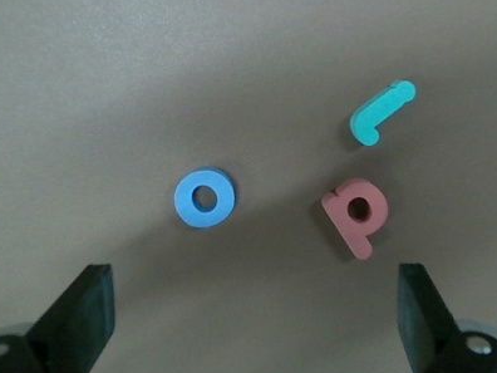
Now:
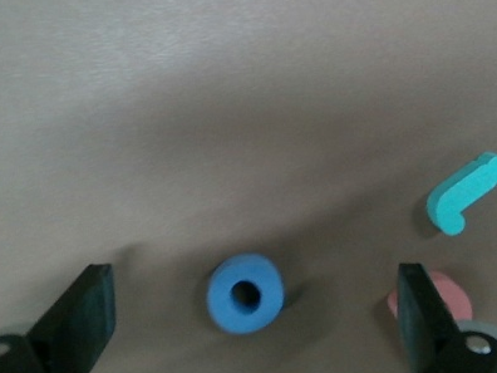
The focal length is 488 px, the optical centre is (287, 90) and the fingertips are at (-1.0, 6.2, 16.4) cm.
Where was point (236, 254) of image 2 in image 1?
[196, 167]
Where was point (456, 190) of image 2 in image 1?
[371, 109]
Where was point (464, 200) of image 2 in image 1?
[378, 117]
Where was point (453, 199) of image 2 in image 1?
[369, 117]
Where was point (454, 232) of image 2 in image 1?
[371, 144]
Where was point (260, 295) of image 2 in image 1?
[215, 196]
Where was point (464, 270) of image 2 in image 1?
[381, 174]
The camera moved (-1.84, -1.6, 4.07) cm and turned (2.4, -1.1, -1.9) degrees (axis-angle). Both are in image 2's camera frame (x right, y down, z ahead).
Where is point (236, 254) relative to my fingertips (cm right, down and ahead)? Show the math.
Same point in image 1: (196, 167)
Lens distortion: small
Without the rotation = (196, 167) rotated by (-2.4, 1.1, 1.9) degrees = (202, 185)
Disparity in y = 185 - 254 = -69 px
Pixels from centre = 185 - 90 = 95 px
Depth = (focal length * move down - pixels from centre * move ahead) / disparity = (488 * (-1.6) - 95 * 4.07) / (-69) = (-780.8 - 386.65) / (-69) = -1167.45 / (-69) = 16.9 cm
Right of the camera = (x - centre x) * depth / focal length = (236 - 287) * 16.9 / 488 = -1.8 cm
Down from the camera = (y - centre y) * depth / focal length = (254 - 90) * 16.9 / 488 = 5.7 cm
From the fingertips = (right, down, depth) - fingertips = (-1.8, 5.7, 16.9) - (-1.0, 6.2, 16.4) = (-0.8, -0.5, 0.5) cm
Is that point where the fingertips would close? maybe
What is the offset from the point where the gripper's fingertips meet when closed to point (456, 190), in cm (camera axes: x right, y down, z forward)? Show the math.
Same point in image 1: (371, 109)
Lens distortion: small
Without the rotation = (371, 109) rotated by (-2.4, 1.1, 1.9) degrees = (380, 133)
Disparity in x = 380 - 456 = -76 px
Pixels from centre = 380 - 287 = 93 px
Depth = (focal length * move right - pixels from centre * move ahead) / disparity = (488 * (-1.84) - 93 * 4.07) / (-76) = (-897.92 - 378.51) / (-76) = -1276.43 / (-76) = 16.8 cm
Right of the camera = (x - centre x) * depth / focal length = (456 - 287) * 16.8 / 488 = 5.8 cm
Down from the camera = (y - centre y) * depth / focal length = (190 - 90) * 16.8 / 488 = 3.4 cm
From the fingertips = (right, down, depth) - fingertips = (5.8, 3.4, 16.8) - (-1.0, 6.2, 16.4) = (6.8, -2.8, 0.4) cm
Is that point where the fingertips would close? no
